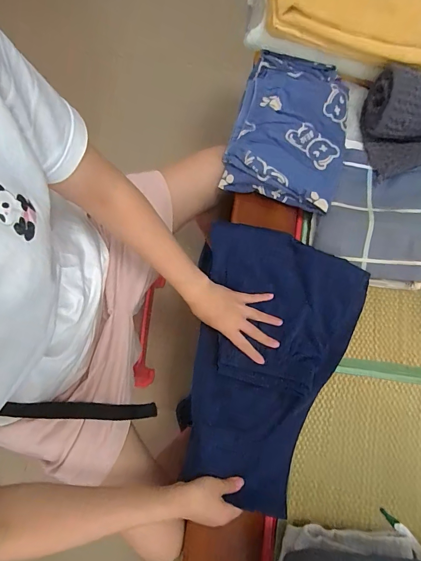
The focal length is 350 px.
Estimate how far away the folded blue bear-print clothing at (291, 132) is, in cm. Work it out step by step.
Endpoints: (310, 61), (274, 200)
Actual size ≈ 26.3 cm
Size in pixels = √((310 - 274)² + (200 - 61)²) = 144 px
Depth = focal length × actual size / size in pixels = 350 × 26.3 / 144 = 63.9 cm
